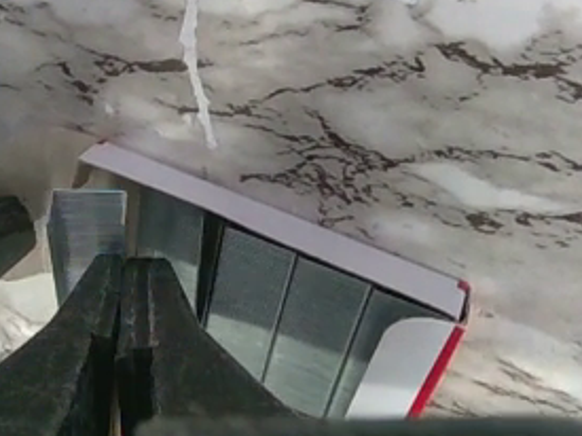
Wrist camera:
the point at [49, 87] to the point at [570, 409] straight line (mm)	104
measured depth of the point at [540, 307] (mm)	138
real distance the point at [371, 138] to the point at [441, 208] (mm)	16
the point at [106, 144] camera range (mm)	147
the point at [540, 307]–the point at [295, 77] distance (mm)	53
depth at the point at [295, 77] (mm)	126
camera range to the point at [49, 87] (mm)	143
